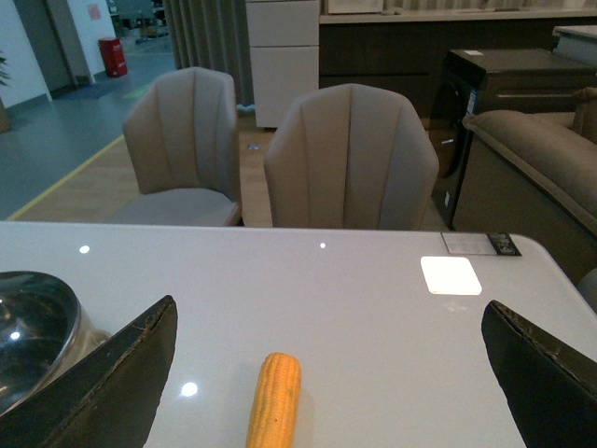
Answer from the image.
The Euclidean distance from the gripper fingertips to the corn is 32.8 centimeters.
